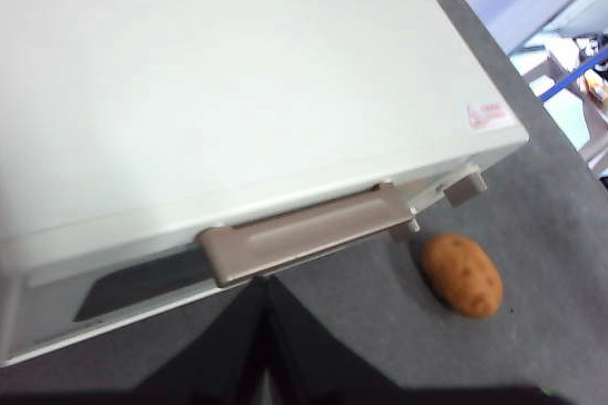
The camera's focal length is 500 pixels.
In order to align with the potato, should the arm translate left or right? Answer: right
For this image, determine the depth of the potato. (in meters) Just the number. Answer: 0.500
